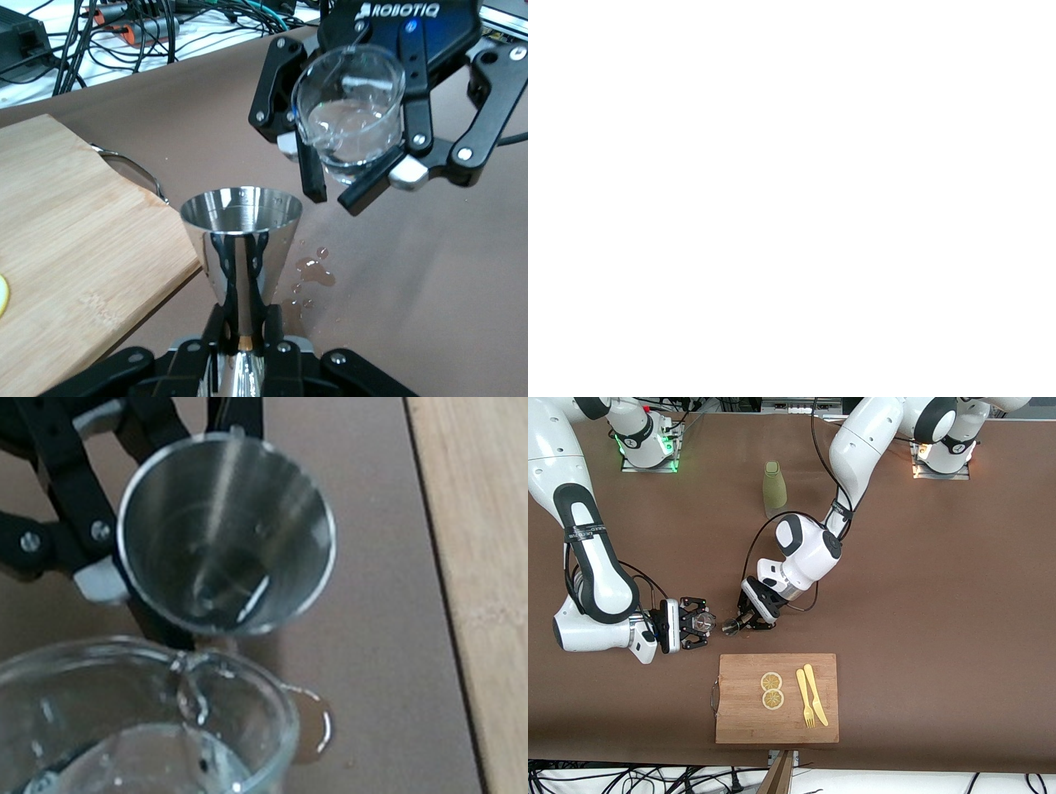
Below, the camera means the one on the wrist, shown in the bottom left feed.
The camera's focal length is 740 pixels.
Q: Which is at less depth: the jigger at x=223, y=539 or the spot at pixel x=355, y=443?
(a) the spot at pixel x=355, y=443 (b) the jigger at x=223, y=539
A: b
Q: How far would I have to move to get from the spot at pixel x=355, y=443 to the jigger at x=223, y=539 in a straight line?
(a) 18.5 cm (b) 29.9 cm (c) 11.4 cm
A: a
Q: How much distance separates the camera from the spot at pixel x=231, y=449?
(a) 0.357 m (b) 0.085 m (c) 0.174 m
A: c
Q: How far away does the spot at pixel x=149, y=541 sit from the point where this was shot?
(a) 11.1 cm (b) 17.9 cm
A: b
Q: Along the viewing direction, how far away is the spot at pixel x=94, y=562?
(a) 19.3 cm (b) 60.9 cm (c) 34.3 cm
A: a
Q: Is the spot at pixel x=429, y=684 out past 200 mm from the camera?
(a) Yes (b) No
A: a
